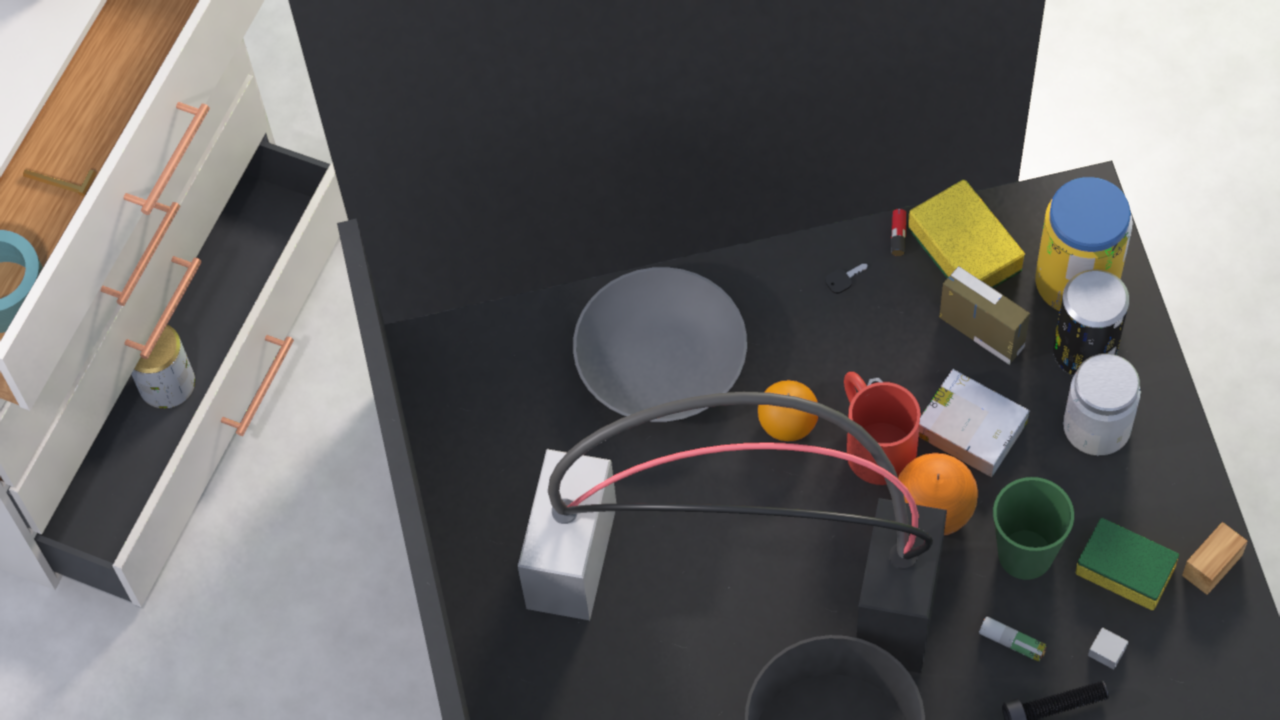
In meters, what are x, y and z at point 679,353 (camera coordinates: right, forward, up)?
(0.041, 2.932, 0.007)

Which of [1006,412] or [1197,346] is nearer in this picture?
[1006,412]

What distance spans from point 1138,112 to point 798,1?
0.885 m

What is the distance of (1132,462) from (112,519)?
4.550ft

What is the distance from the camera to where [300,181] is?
376.2cm

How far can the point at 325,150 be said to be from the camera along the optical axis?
3840 mm

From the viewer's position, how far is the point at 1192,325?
3.659m

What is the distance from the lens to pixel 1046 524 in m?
2.797

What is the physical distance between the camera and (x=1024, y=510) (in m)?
2.791

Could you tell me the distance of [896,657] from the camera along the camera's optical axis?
8.980ft

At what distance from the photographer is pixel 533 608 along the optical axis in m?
2.805

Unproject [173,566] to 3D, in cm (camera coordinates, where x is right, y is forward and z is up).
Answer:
(-59.4, 356.5, -26.3)

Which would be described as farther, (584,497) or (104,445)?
(104,445)

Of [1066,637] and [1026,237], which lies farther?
[1026,237]

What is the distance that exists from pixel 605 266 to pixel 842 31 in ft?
1.663

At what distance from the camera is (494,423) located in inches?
114.53

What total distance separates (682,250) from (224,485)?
669 mm
